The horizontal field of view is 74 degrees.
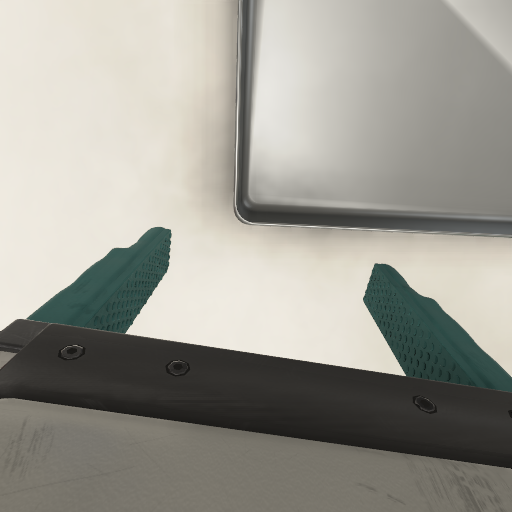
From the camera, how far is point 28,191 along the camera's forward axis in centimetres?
25.6

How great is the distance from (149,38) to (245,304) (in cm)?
20.4

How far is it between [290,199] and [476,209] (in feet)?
0.454

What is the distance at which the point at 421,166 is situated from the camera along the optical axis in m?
0.240

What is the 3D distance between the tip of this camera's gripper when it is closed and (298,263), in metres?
0.092

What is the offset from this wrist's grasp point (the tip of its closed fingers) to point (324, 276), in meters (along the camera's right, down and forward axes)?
(0.048, 0.011, 0.091)

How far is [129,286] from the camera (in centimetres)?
12.2

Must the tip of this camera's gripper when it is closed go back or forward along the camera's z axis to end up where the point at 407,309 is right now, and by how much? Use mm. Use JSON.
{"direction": "back", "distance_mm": 46}

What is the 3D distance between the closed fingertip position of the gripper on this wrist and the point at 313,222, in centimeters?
6.1

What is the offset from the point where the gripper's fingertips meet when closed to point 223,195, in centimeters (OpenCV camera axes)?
(-3.3, -5.1, 6.9)

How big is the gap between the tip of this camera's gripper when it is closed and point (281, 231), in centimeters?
8.3

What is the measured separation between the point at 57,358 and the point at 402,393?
0.227 ft

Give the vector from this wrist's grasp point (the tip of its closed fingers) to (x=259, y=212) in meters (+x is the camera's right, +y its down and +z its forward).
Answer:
(-0.005, -0.038, 0.063)

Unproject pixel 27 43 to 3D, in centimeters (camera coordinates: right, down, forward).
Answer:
(-15.0, -14.0, 22.2)

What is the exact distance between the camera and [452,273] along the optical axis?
10.79 inches

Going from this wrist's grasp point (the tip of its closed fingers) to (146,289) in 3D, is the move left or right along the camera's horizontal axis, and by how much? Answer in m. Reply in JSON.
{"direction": "left", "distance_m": 0.056}

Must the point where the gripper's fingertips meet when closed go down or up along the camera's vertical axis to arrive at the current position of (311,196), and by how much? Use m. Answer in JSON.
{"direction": "up", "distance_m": 0.050}

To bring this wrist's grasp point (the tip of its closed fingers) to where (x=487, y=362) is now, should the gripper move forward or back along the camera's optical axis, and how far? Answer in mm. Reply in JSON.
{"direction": "back", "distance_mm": 79}

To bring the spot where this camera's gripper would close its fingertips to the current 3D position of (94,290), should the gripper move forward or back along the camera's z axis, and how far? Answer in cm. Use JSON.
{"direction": "back", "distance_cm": 7.8}

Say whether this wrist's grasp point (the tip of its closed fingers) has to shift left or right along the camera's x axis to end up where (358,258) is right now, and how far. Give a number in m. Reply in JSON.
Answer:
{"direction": "right", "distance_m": 0.075}
